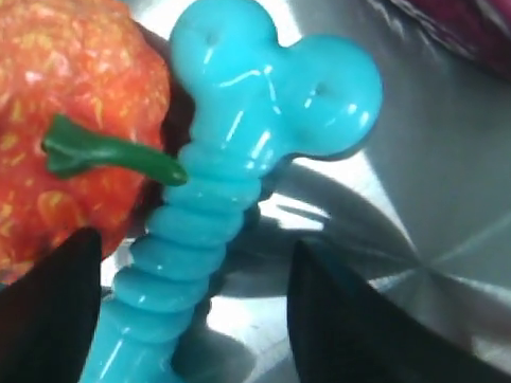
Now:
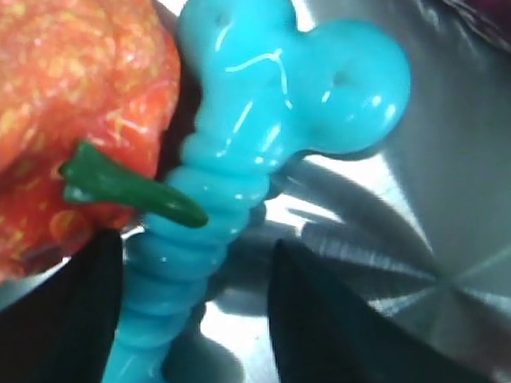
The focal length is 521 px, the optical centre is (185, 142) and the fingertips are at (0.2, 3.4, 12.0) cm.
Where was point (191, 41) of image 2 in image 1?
[182, 60]
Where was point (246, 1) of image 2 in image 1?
[232, 21]
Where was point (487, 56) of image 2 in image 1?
[448, 61]
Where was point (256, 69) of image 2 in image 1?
[244, 83]
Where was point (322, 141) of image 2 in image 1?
[308, 144]
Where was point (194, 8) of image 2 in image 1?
[184, 29]
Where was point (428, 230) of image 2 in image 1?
[405, 220]
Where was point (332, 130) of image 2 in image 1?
[316, 134]
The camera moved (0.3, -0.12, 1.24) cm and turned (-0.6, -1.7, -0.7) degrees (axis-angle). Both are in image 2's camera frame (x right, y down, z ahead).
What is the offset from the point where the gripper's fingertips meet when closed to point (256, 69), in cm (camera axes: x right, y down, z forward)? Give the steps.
Match in image 1: (244, 83)
Lens distortion: small
Without the rotation = (244, 83) rotated by (0.6, 1.7, 0.7) degrees = (261, 78)
Disparity in y = 78 - 69 = 9 px, too small to triangulate
Estimated depth ≈ 11.4 cm
Right of the camera = (x - centre x) · depth / focal length = (256 - 185) · 11.4 / 521 = 1.6 cm
Down from the camera = (y - centre y) · depth / focal length = (69 - 142) · 11.4 / 521 = -1.6 cm
Offset = (right, down, depth) - fingertips = (1.6, -1.6, 11.4) - (0.2, 3.4, 12.0) = (1.4, -5.0, -0.6) cm
Is that point where the fingertips would close? no
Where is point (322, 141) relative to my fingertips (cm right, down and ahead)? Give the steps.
Match in image 1: (308, 144)
Lens distortion: small
Without the rotation = (308, 144) rotated by (0.6, 1.7, 0.7) degrees = (324, 140)
Disparity in x = 324 - 322 = 2 px, too small to triangulate
Estimated depth ≈ 11.5 cm
Right of the camera = (x - centre x) · depth / focal length = (322 - 185) · 11.5 / 521 = 3.0 cm
Down from the camera = (y - centre y) · depth / focal length = (141 - 142) · 11.5 / 521 = 0.0 cm
Offset = (right, down, depth) - fingertips = (3.0, 0.0, 11.5) - (0.2, 3.4, 12.0) = (2.8, -3.4, -0.5) cm
Is that point where the fingertips would close? no
